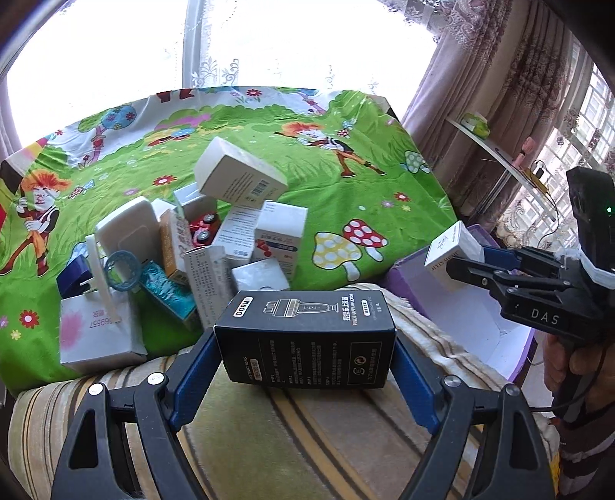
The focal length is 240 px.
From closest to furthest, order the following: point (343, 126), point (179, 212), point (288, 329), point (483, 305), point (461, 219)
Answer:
point (288, 329), point (179, 212), point (483, 305), point (343, 126), point (461, 219)

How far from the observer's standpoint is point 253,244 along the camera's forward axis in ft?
0.697

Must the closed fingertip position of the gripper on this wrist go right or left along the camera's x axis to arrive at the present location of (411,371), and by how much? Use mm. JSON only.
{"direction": "right", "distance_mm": 41}

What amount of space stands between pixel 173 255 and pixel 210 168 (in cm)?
9.6

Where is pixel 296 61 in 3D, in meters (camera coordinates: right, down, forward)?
(-0.020, -0.659, 0.553)

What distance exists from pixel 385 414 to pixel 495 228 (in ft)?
6.279

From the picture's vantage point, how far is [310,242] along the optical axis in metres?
0.284

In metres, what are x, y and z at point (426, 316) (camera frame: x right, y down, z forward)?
(0.139, 0.057, 0.239)

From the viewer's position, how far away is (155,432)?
43 millimetres

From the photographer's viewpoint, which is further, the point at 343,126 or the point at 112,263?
the point at 343,126

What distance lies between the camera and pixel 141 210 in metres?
0.172

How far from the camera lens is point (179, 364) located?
0.077 m

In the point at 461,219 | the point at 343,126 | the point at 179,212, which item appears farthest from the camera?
the point at 461,219

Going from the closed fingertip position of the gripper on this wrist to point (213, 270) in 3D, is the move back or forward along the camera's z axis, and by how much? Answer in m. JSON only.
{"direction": "forward", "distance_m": 0.039}

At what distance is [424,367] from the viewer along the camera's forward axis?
7.5cm

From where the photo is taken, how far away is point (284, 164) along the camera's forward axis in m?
0.378

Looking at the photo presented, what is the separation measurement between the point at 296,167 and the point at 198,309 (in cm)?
29.3

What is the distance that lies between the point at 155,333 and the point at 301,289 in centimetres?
15.3

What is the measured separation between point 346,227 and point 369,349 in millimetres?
240

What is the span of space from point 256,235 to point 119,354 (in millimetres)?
155

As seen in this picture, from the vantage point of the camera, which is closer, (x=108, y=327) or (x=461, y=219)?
(x=108, y=327)

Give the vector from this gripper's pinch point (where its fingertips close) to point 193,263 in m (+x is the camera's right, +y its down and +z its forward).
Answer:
(-0.084, -0.037, 0.038)

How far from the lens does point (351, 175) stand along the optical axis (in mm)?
397

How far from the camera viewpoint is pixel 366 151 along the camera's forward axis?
473 mm

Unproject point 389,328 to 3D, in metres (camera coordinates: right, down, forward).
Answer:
(0.034, 0.025, 0.088)

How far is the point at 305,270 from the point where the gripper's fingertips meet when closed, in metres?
0.131
